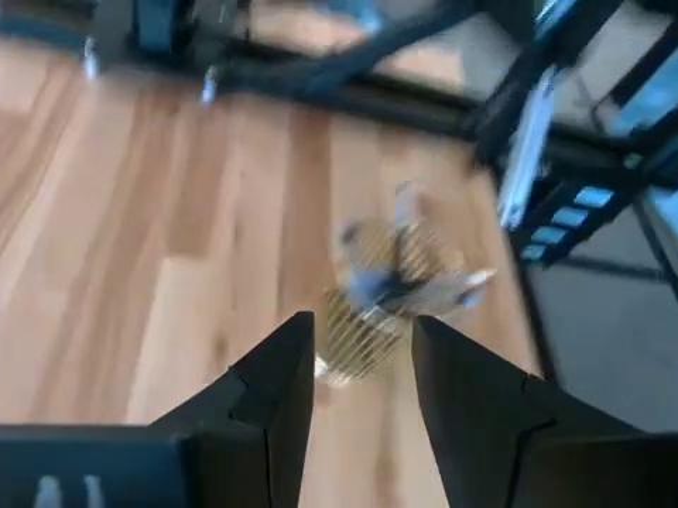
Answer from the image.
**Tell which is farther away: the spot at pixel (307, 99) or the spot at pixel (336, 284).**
The spot at pixel (307, 99).

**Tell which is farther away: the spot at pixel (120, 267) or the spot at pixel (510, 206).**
The spot at pixel (510, 206).

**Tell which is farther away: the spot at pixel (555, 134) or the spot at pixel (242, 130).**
The spot at pixel (555, 134).

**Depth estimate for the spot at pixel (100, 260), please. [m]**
0.319 m.

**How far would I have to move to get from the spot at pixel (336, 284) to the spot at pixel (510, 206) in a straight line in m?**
0.213 m.

